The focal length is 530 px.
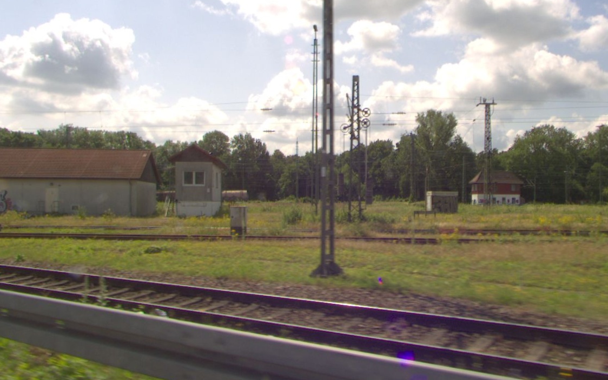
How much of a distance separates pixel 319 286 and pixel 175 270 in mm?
3798

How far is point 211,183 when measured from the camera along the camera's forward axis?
155ft

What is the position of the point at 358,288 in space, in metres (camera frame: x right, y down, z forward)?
(0.99, 1.69, 9.41)

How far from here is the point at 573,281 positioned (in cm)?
996

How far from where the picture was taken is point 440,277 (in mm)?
11212

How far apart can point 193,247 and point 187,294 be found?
703 cm

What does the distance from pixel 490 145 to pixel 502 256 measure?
49.3m

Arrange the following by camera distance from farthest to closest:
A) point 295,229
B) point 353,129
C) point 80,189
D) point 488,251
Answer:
point 80,189 → point 353,129 → point 295,229 → point 488,251

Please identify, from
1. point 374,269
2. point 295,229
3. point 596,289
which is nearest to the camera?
point 596,289

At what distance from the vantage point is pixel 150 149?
56974 mm

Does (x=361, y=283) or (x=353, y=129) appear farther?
(x=353, y=129)

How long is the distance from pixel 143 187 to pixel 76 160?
6.83 m

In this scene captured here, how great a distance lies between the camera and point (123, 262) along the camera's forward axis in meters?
13.1

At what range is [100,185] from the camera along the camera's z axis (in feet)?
171

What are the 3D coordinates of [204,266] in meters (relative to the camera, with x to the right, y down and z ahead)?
(-2.27, 1.68, 12.46)

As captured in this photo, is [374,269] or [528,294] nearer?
[528,294]

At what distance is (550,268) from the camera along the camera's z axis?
37.8 feet

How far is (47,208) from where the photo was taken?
51654 mm

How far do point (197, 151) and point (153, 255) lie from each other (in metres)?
33.3

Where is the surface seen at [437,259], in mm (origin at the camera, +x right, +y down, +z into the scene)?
(3378, 1687, 13168)

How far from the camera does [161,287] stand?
10.1 meters

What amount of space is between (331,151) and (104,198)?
45324mm

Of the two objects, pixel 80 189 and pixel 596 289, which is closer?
pixel 596 289
